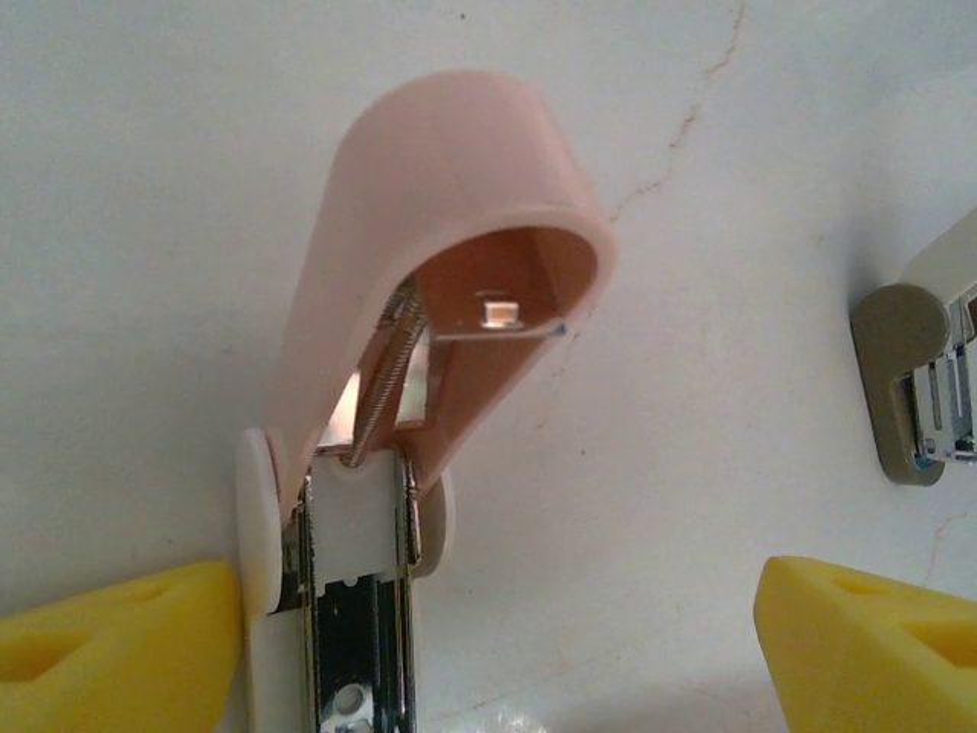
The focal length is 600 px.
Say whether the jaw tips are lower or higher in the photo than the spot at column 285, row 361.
Lower
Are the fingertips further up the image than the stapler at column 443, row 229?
No
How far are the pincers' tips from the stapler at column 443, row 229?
About 6.7 centimeters
